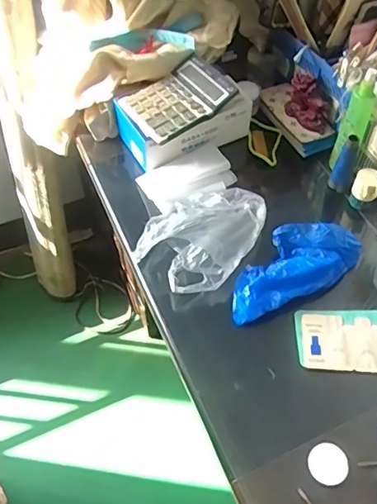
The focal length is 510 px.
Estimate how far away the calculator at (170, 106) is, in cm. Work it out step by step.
Edges: (139, 128), (229, 77)
Physical span ≈ 18.3 cm
Apparent span = √((229 - 139)² + (128 - 77)²) = 103 px
Distance = focal length × physical span / apparent span = 510 × 18.3 / 103 = 90.6 cm
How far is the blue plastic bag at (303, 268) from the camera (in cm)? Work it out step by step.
Edges: (232, 299), (360, 241)
Physical span ≈ 22.0 cm
Apparent span = √((360 - 232)² + (299 - 241)²) = 141 px
Distance = focal length × physical span / apparent span = 510 × 22.0 / 141 = 79.6 cm
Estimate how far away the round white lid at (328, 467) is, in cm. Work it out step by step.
Edges: (328, 441), (328, 487)
Physical span ≈ 5.7 cm
Apparent span = 487 - 441 = 46 px
Distance = focal length × physical span / apparent span = 510 × 5.7 / 46 = 63.2 cm
